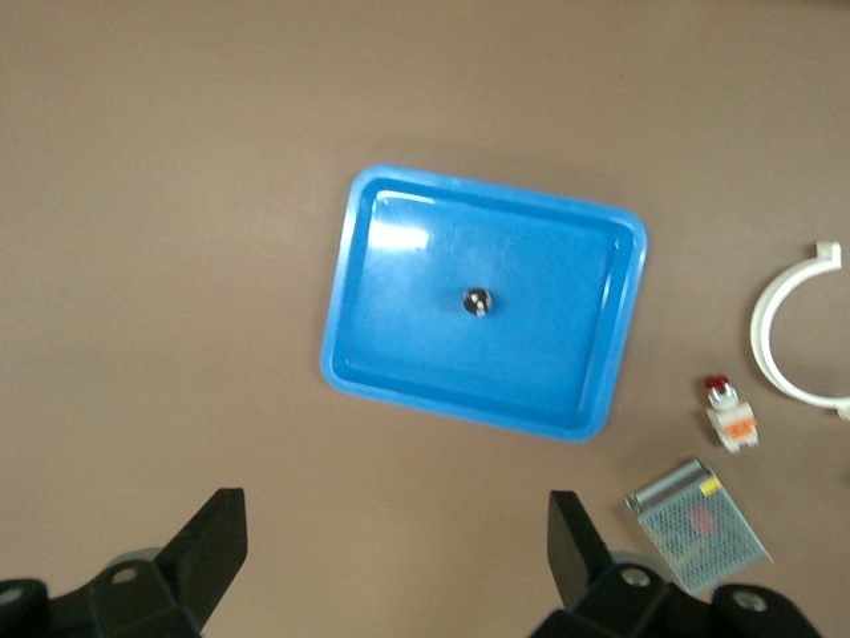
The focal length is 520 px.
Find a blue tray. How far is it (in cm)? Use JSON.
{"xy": [529, 366], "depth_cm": 61.0}
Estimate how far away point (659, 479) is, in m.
0.609
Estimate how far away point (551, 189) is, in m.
0.590
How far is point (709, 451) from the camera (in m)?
0.602
